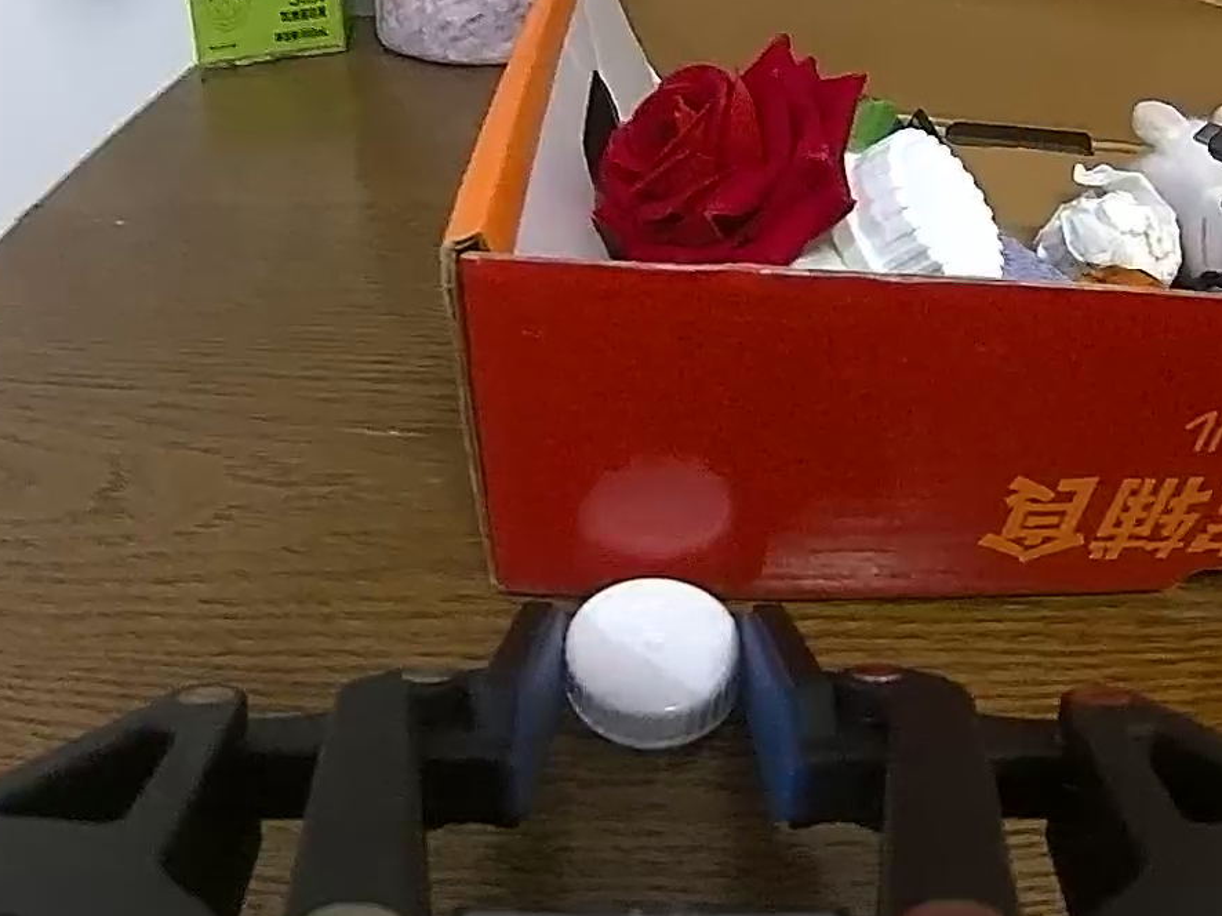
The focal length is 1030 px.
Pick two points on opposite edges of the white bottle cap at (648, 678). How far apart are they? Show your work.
Physical size ≈ 2.8 cm
Opposite edges: (641, 751), (659, 578)
Size in pixels = √((659 - 641)² + (751 - 578)²) = 174 px
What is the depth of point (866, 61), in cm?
34.5
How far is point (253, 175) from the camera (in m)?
0.332
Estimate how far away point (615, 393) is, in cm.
15.2
